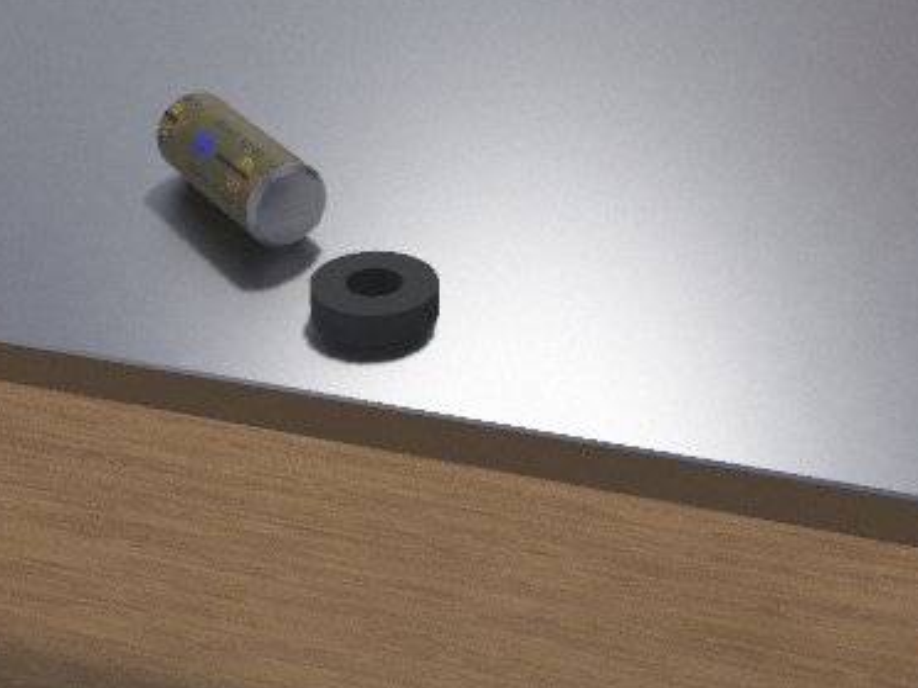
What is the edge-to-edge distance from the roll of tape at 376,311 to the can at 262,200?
0.05 m
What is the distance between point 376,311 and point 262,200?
0.12 m
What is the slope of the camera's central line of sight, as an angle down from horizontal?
32°
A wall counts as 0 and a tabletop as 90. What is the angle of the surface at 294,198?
0°
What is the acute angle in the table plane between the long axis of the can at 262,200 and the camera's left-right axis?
57°
